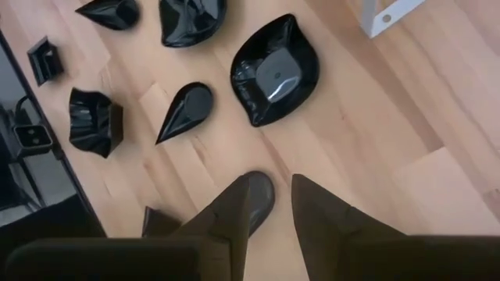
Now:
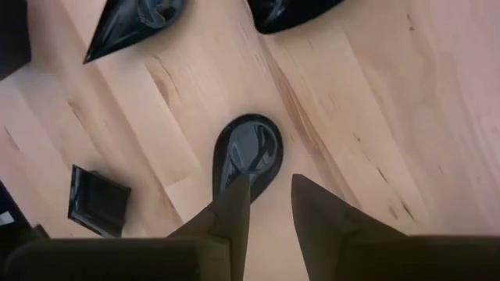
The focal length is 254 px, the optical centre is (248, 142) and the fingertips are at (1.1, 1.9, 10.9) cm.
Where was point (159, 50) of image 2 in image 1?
[199, 132]
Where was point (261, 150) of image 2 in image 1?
[261, 192]
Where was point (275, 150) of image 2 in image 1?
[270, 192]
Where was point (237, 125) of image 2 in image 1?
[246, 177]
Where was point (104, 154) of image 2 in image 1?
[165, 199]
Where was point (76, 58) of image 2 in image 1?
[151, 141]
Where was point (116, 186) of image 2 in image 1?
[173, 220]
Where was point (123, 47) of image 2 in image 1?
[179, 133]
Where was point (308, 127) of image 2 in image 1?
[290, 177]
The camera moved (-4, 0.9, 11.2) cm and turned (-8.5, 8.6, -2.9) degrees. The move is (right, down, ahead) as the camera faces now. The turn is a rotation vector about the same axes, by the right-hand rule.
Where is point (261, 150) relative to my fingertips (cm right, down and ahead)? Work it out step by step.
In image 1: (261, 192)
Lens distortion: small
Corrected for the turn = (261, 192) rotated by (8.5, -8.6, 2.9) degrees = (221, 153)
Disparity in x = 221 − 261 = -40 px
Pixels from centre = 221 − 248 = -27 px
Depth = (focal length × move right − pixels from centre × move ahead) ÷ disparity = (254 × (-4) − (-27) × 11.2) ÷ (-40) = (-1016 − (-302.4)) ÷ (-40) = -713.6 ÷ (-40) = 17.8 cm
Right of the camera = (x − centre x) × depth ÷ focal length = (261 − 248) × 17.8 ÷ 254 = 0.9 cm
Down from the camera = (y − centre y) × depth ÷ focal length = (150 − 142) × 17.8 ÷ 254 = 0.6 cm
Offset = (right, down, depth) − fingertips = (0.9, 0.6, 17.8) − (1.1, 1.9, 10.9) = (-0.2, -1.3, 6.9) cm
If I closed now, would that point be between the fingertips? no
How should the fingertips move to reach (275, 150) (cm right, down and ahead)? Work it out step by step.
In image 1: (270, 192)
Lens distortion: small
Corrected for the turn = (270, 192) rotated by (8.5, -8.6, 2.9) degrees = (230, 154)
Disparity in x = 230 − 275 = -45 px
Pixels from centre = 230 − 248 = -18 px
Depth = (focal length × move right − pixels from centre × move ahead) ÷ disparity = (254 × (-4) − (-18) × 11.2) ÷ (-45) = (-1016 − (-201.6)) ÷ (-45) = -814.4 ÷ (-45) = 18.1 cm
Right of the camera = (x − centre x) × depth ÷ focal length = (275 − 248) × 18.1 ÷ 254 = 1.9 cm
Down from the camera = (y − centre y) × depth ÷ focal length = (150 − 142) × 18.1 ÷ 254 = 0.6 cm
Offset = (right, down, depth) − fingertips = (1.9, 0.6, 18.1) − (1.1, 1.9, 10.9) = (0.8, -1.3, 7.2) cm
If I closed now, would that point be between the fingertips? no
